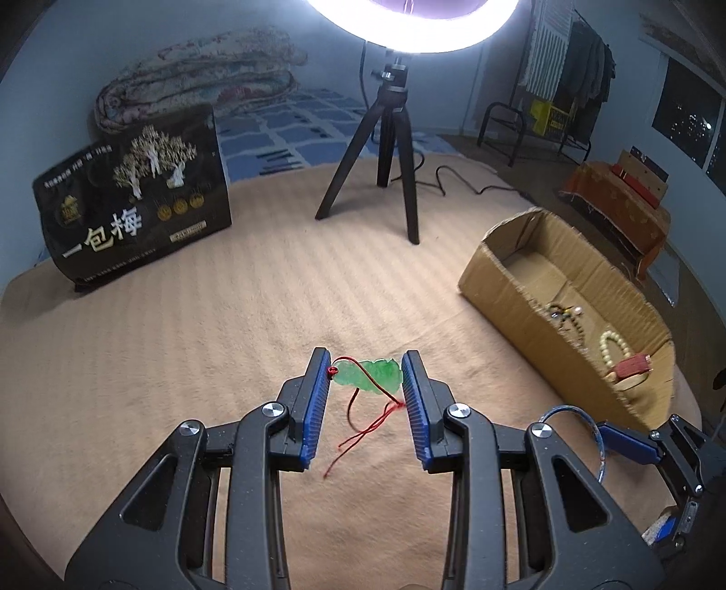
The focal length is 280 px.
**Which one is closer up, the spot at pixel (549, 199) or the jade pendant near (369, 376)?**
jade pendant near (369, 376)

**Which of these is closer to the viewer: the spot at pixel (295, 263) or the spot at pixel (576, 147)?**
spot at pixel (295, 263)

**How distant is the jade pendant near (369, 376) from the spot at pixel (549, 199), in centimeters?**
165.1

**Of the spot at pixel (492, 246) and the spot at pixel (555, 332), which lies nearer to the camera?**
spot at pixel (555, 332)

